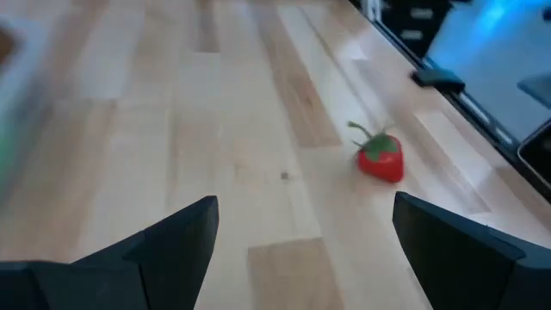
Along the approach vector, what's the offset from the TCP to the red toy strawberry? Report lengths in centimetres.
Approximately 8.4 cm.
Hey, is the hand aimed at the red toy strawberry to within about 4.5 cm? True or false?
false
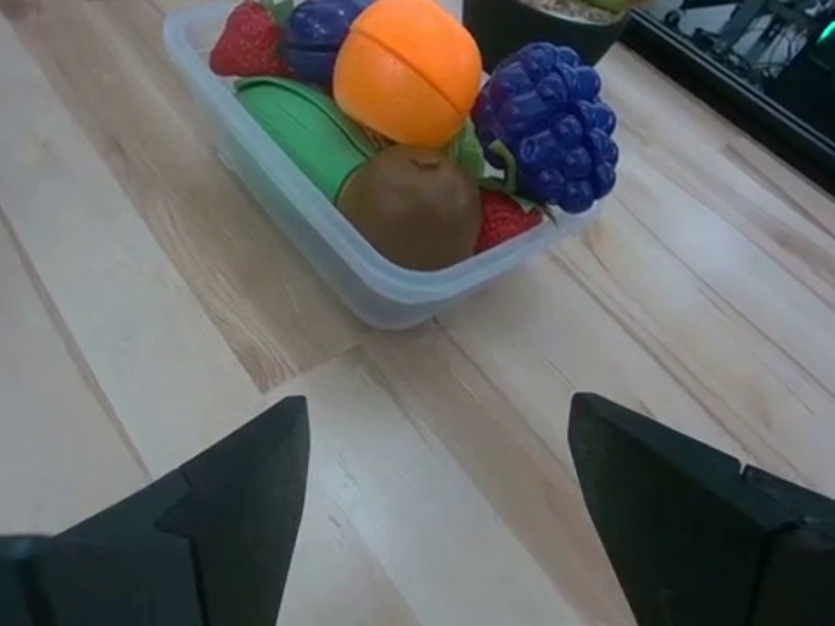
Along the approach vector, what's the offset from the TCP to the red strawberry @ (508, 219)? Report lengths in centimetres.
Approximately 11.3 cm.
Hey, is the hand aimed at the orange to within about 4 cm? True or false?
false
